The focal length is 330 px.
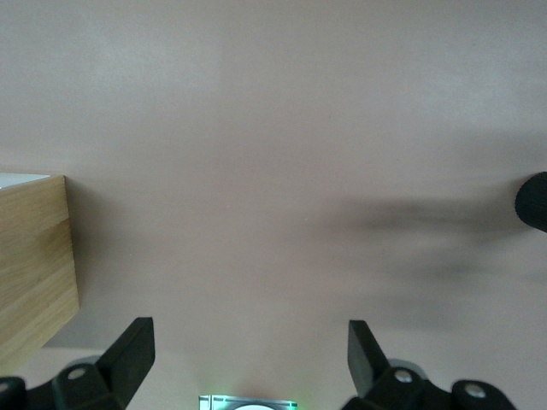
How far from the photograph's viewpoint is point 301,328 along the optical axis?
606 millimetres

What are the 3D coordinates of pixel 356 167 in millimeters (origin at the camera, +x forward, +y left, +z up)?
(529, -130, 62)

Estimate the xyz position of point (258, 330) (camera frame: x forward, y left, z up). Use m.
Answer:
(0.609, 0.032, -0.230)

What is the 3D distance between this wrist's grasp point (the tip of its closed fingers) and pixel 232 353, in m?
0.51

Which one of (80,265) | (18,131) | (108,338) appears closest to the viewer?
(18,131)

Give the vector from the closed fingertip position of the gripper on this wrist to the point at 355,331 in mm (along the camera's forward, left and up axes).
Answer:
(-30, -43, 9)

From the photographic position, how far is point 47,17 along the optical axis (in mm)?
482

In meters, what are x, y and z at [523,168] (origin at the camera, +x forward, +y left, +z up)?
(0.523, -0.396, 0.060)

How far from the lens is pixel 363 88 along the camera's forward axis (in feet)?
1.64

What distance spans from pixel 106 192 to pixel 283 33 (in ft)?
1.24

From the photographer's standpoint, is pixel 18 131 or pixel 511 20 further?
pixel 18 131

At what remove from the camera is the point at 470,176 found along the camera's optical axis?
1.732ft

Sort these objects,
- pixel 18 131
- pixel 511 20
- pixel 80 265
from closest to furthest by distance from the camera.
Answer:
pixel 511 20, pixel 18 131, pixel 80 265

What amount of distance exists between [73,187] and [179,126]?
21.0 cm

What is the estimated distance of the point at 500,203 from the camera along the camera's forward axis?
0.54 m

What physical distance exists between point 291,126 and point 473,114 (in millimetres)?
281

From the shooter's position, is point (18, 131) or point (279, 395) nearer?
point (18, 131)

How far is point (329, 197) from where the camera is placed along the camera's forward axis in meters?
0.54

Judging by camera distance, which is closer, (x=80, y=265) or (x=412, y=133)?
(x=412, y=133)

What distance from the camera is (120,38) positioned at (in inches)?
19.18

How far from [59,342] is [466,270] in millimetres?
761

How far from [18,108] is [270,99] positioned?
1.304 feet

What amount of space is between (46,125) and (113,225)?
7.41 inches

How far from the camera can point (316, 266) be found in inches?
22.58

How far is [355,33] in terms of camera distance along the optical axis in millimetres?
480

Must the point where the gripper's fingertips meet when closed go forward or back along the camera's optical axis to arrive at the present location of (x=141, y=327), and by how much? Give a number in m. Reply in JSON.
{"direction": "back", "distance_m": 0.027}

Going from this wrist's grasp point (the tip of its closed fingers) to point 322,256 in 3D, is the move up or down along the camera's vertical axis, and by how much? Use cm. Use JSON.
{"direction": "down", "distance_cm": 2.7}
